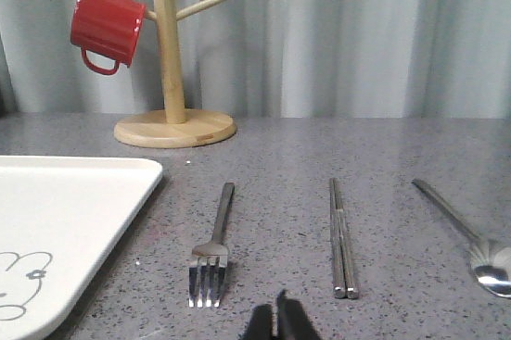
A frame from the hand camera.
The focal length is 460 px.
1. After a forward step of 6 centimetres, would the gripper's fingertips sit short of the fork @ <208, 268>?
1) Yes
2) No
1
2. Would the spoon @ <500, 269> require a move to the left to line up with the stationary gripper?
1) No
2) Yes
2
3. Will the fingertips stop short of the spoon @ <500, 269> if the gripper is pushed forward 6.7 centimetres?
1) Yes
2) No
1
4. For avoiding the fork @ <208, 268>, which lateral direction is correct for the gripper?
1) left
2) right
2
